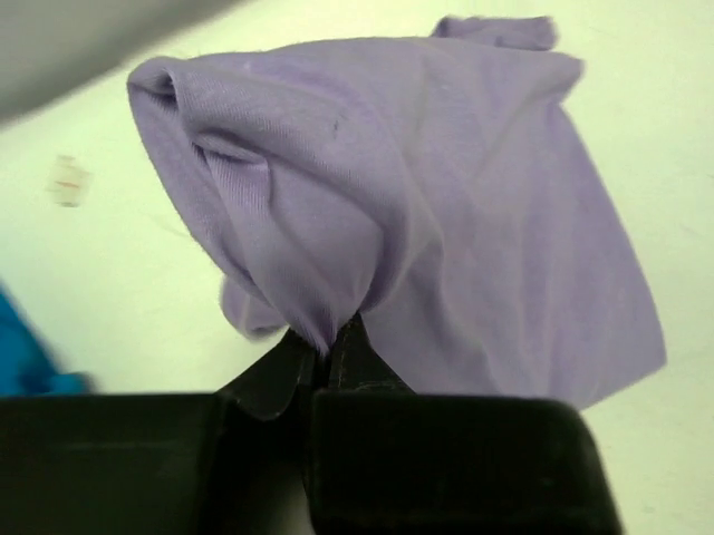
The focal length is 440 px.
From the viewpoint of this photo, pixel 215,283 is 28.4 centimeters away.
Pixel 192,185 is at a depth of 12.3 centimeters.
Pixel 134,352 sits 29.0 centimeters from the camera.
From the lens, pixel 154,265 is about 28.7 centimeters away.
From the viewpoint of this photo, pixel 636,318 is 25.5 centimeters away.
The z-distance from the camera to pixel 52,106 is 28.9 centimeters.
